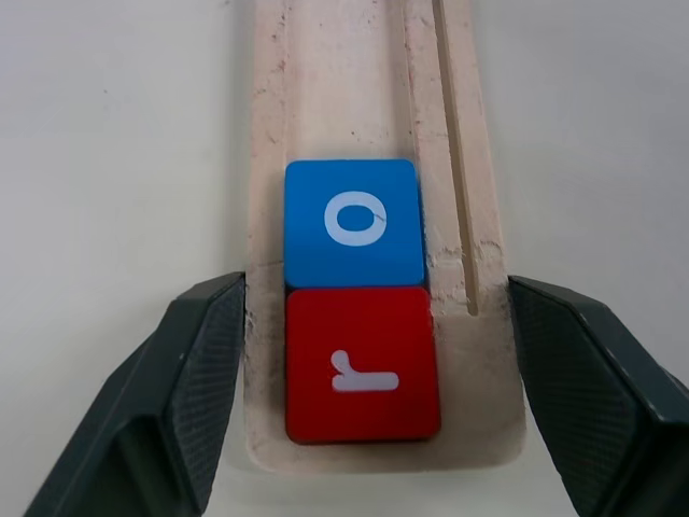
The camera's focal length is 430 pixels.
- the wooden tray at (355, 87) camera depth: 11.6 cm
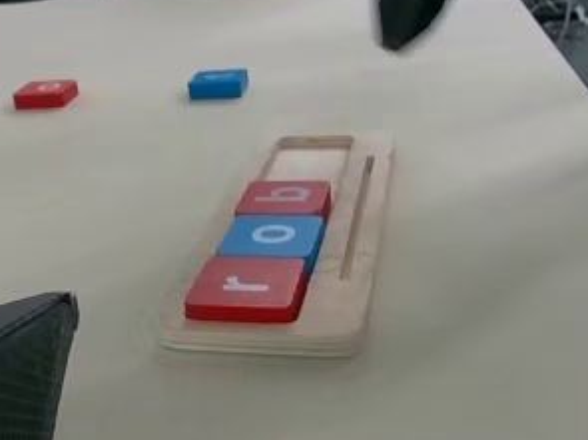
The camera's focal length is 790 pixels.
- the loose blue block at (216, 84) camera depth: 42.2 cm
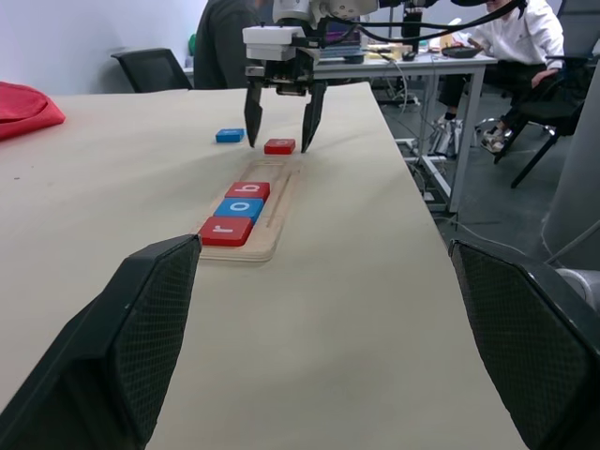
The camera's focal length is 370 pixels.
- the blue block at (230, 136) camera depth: 41.8 cm
